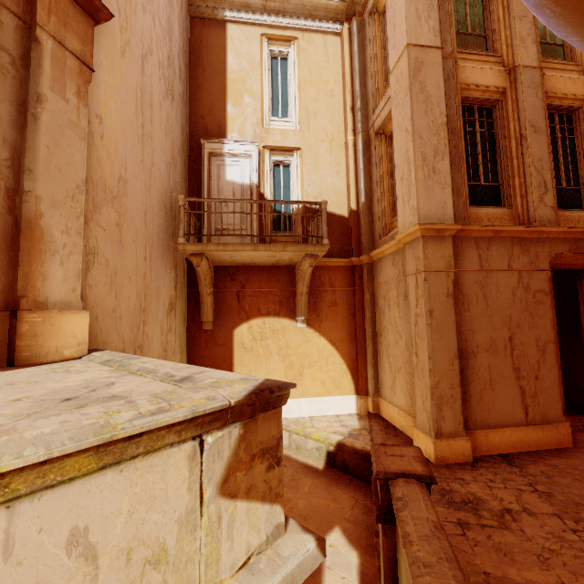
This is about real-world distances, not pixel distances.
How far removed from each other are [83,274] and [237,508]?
12.3ft

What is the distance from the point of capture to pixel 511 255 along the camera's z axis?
20.7ft

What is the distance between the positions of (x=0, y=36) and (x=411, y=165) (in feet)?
20.8

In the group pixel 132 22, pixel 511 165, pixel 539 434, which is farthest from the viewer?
pixel 511 165

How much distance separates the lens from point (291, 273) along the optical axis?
29.2ft

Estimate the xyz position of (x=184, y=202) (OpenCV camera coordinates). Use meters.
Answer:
(-2.51, -2.10, 6.82)

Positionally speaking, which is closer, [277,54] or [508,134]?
[508,134]

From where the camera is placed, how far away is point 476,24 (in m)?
7.27

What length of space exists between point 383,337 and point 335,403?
2.48 meters

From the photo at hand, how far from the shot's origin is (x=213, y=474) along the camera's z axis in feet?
4.67

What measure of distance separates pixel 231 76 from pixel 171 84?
2.63m

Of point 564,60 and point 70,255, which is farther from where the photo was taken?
point 564,60

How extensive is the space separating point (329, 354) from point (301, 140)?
6.84m

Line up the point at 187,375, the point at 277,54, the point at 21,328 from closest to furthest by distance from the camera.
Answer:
1. the point at 187,375
2. the point at 21,328
3. the point at 277,54

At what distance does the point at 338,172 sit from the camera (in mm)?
9445

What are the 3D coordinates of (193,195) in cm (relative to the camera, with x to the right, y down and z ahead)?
(-294, -288, 875)

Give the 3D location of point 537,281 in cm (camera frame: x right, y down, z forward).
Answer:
(532, -23, 634)

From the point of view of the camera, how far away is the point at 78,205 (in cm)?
365

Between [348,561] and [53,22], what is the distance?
8.34m

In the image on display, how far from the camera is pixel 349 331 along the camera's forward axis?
8.97 metres

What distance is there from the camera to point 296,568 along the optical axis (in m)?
1.55

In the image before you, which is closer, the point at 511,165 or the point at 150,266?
the point at 150,266

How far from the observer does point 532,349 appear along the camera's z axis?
6176 millimetres
